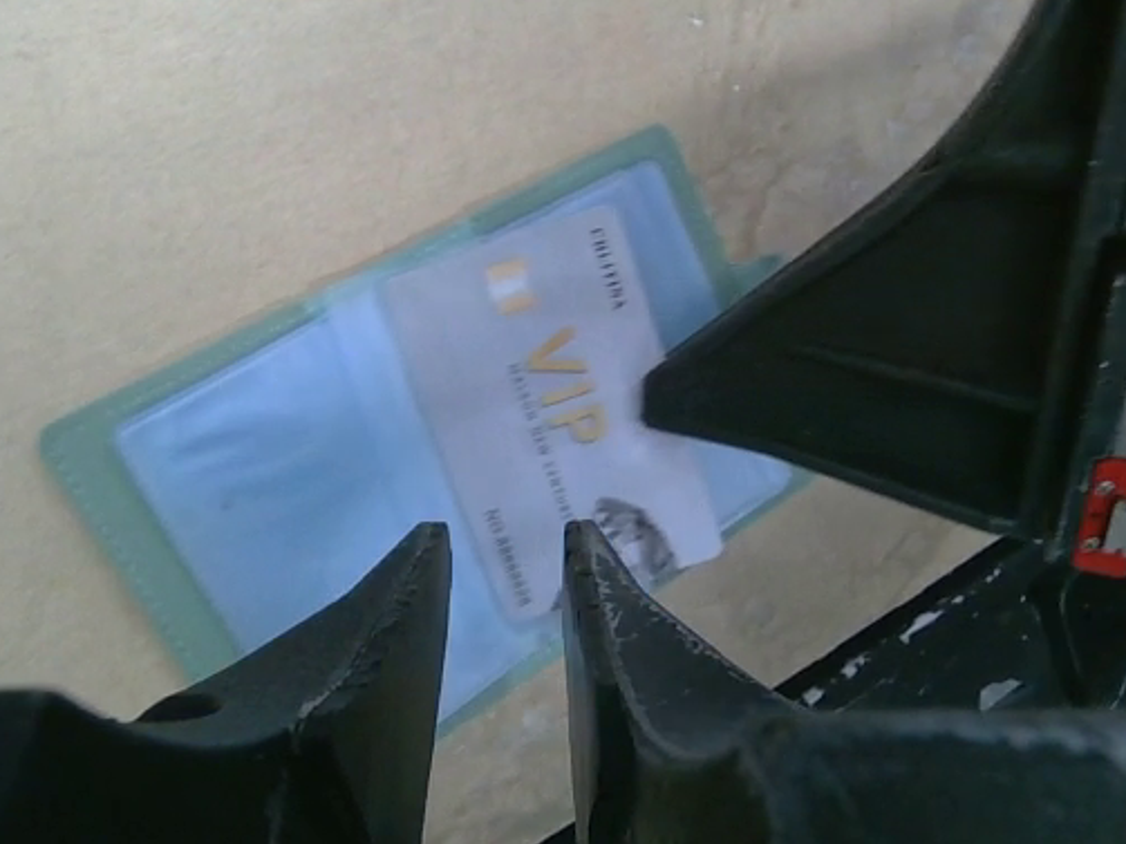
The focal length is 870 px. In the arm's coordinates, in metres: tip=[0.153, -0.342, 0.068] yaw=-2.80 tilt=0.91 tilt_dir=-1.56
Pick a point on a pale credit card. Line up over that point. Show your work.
Pale credit card: at (524, 330)
Where the gripper would land: (423, 507)
Offset right in the picture ≈ 0.025 m
Offset up in the picture ≈ 0.041 m
Picture right, in the arm's axes = (cos(yaw), sin(yaw)) = (cos(-2.80), sin(-2.80)) = (-0.942, -0.335)
Picture up, in the arm's axes = (-sin(yaw), cos(yaw)) = (0.335, -0.942)
Move = offset right · picture right + offset up · picture up = 0.025 · (-0.942, -0.335) + 0.041 · (0.335, -0.942) = (-0.010, -0.047) m
New position = tip + move = (0.153, -0.342) + (-0.010, -0.047) = (0.143, -0.389) m
Length of the move = √((-0.010)² + (-0.047)²) = 0.048 m
Already lined up (within 0.02 m)? 0.048 ≥ 0.02, so no
